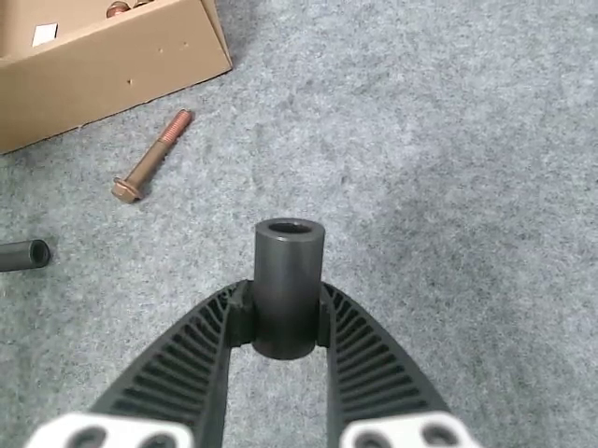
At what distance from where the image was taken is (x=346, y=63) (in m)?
0.30

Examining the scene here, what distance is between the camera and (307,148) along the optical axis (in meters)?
0.28

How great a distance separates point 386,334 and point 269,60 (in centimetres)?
25.5

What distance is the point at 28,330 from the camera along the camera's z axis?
25.9 centimetres

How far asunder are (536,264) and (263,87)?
20.9 centimetres

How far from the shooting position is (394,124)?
0.28 metres

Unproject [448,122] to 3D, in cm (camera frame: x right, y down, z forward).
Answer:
(9.0, -6.5, 27.0)

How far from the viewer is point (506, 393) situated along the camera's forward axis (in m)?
0.21

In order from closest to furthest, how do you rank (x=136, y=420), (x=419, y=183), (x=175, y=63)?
(x=136, y=420) < (x=419, y=183) < (x=175, y=63)

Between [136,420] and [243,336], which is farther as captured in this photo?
[243,336]

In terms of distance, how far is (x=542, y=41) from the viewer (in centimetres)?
28.3

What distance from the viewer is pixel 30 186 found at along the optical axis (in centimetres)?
29.6

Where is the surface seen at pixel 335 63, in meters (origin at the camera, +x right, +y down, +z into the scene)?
(0.020, -0.114, 0.298)

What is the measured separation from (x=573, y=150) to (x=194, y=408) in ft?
0.86

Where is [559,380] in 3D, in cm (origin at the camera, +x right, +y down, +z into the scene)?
(12.6, 7.8, 21.1)

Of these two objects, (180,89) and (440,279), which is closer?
(440,279)

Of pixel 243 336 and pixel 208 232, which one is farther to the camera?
pixel 208 232

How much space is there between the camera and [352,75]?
0.960ft

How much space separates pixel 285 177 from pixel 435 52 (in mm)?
136

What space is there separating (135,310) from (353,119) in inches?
7.18

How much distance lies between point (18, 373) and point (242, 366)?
5.40 inches

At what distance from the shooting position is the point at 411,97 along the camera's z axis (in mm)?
280

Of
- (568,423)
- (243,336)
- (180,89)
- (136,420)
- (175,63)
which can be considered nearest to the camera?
(136,420)
